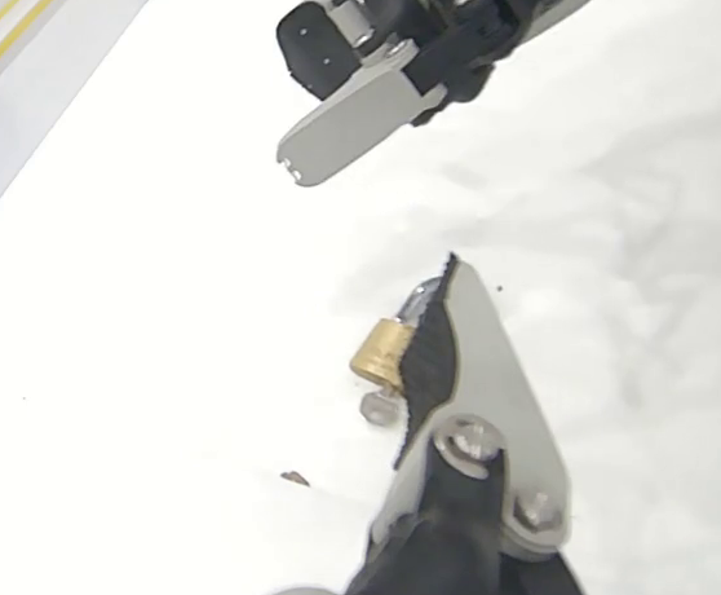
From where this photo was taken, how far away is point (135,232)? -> It's 44.4 centimetres away.
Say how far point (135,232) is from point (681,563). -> ~35.6 centimetres
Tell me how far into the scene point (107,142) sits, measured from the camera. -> Estimated at 52.7 centimetres.
